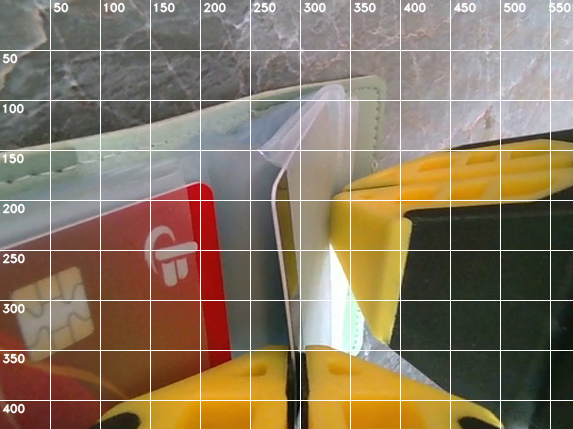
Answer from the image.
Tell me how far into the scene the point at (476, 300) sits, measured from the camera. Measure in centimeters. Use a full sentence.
Judging by eye, the point at (476, 300) is 9.5 cm from the camera.

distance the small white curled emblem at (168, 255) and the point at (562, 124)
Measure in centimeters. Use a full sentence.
The estimated distance from the point at (562, 124) to the small white curled emblem at (168, 255) is 36.6 cm.

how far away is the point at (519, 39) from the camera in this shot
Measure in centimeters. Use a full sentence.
The camera sees the point at (519, 39) at a depth of 22.1 cm.

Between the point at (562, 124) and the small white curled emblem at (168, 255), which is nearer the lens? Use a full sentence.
Depth-wise, of the small white curled emblem at (168, 255) and the point at (562, 124), the nearer is the small white curled emblem at (168, 255).

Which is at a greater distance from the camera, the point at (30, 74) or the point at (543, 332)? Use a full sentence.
Between the point at (543, 332) and the point at (30, 74), the one that lies farther from the camera is the point at (543, 332).

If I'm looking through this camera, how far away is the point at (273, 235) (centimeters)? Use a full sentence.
From the lens, the point at (273, 235) is about 10.5 cm away.

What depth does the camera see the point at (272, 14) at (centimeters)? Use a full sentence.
From where the picture was taken, the point at (272, 14) is about 10.0 cm away.

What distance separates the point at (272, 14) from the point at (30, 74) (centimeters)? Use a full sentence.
As the crow flies, the point at (272, 14) to the point at (30, 74) is 5.3 cm.

